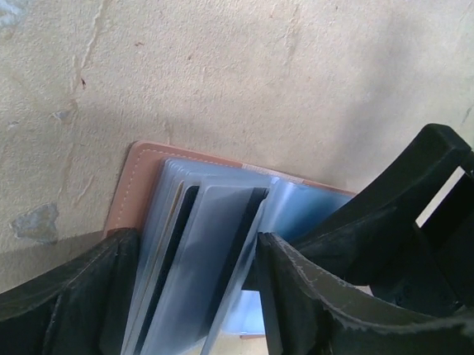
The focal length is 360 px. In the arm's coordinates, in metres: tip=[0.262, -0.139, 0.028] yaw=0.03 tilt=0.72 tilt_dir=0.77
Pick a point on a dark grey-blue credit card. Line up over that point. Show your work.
Dark grey-blue credit card: pixel (206, 267)
Where the gripper would land: (193, 234)
Error right in the picture ≈ 0.009 m
Error up in the picture ≈ -0.023 m
Picture right, in the arm's axes = (cos(yaw), sin(yaw)) = (cos(0.03), sin(0.03)) = (1.000, 0.030)
Picture up, in the arm's axes = (-sin(yaw), cos(yaw)) = (-0.030, 1.000)
Move = error right * picture right + error up * picture up = 0.009 * (1.000, 0.030) + (-0.023) * (-0.030, 1.000) = (0.010, -0.023) m
Target = tip + move = (0.262, -0.139) + (0.010, -0.023) = (0.272, -0.162) m
Length of the move = sqrt(0.010^2 + (-0.023)^2) = 0.025 m
Lined up before the move (within 0.02 m)? 0.025 >= 0.02, so no
